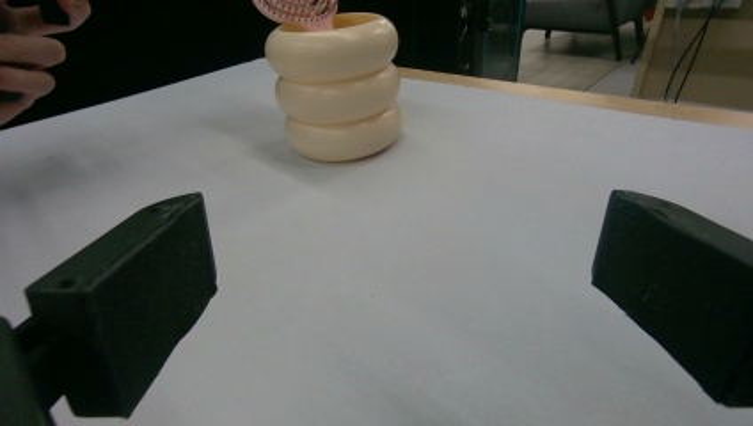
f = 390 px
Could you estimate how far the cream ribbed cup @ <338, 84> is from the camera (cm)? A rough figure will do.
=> ~28 cm.
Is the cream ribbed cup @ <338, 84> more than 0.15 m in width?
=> No.
